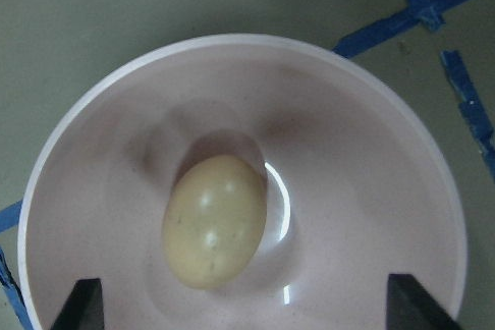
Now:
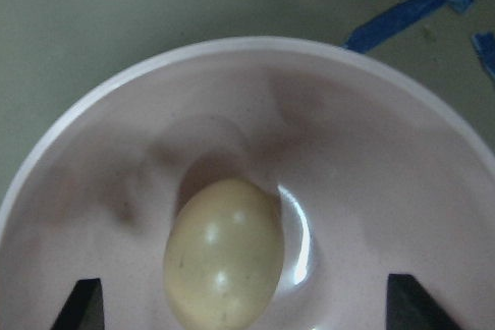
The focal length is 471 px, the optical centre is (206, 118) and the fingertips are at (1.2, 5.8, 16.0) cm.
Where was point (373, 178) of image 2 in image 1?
[345, 163]
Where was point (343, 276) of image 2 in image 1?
[314, 247]
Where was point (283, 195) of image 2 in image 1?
[269, 172]
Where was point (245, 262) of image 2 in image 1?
[233, 223]
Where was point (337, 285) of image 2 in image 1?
[308, 255]
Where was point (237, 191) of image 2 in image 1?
[231, 166]
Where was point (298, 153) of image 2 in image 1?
[285, 138]
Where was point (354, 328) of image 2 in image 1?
[320, 291]
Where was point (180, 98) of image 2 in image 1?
[190, 81]
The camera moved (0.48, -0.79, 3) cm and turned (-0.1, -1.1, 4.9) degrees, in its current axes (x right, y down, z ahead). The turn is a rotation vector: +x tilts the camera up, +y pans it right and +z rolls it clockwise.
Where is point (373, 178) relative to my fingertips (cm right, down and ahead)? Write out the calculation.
Same point in image 1: (345, 163)
Lens distortion: small
With the camera's turn undone = (345, 163) rotated by (0.1, 1.1, -4.9) degrees = (358, 150)
Shift in y = 150 - 178 = -28 px
Pixels from centre = 150 - 118 = 32 px
Depth = (focal length · move down - pixels from centre · move ahead) / shift = (471 · (-0.79) - 32 · 3) / (-28) = (-372.09 - 96) / (-28) = -468.09 / (-28) = 16.7 cm
Right of the camera = (x - centre x) · depth / focal length = (373 - 206) · 16.7 / 471 = 5.9 cm
Down from the camera = (y - centre y) · depth / focal length = (178 - 118) · 16.7 / 471 = 2.1 cm
Offset = (right, down, depth) - fingertips = (5.9, 2.1, 16.7) - (1.2, 5.8, 16.0) = (4.7, -3.7, 0.7) cm
Would the fingertips close on that exact spot? no
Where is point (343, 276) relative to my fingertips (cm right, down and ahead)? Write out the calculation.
Same point in image 1: (314, 247)
Lens distortion: small
With the camera's turn undone = (314, 247) rotated by (0.1, 1.1, -4.9) degrees = (334, 237)
Shift in y = 237 - 276 = -39 px
Pixels from centre = 237 - 118 = 119 px
Depth = (focal length · move down - pixels from centre · move ahead) / shift = (471 · (-0.79) - 119 · 3) / (-39) = (-372.09 - 357) / (-39) = -729.09 / (-39) = 18.7 cm
Right of the camera = (x - centre x) · depth / focal length = (343 - 206) · 18.7 / 471 = 5.4 cm
Down from the camera = (y - centre y) · depth / focal length = (276 - 118) · 18.7 / 471 = 6.3 cm
Offset = (right, down, depth) - fingertips = (5.4, 6.3, 18.7) - (1.2, 5.8, 16.0) = (4.2, 0.5, 2.7) cm
Would the fingertips close on that exact spot? no
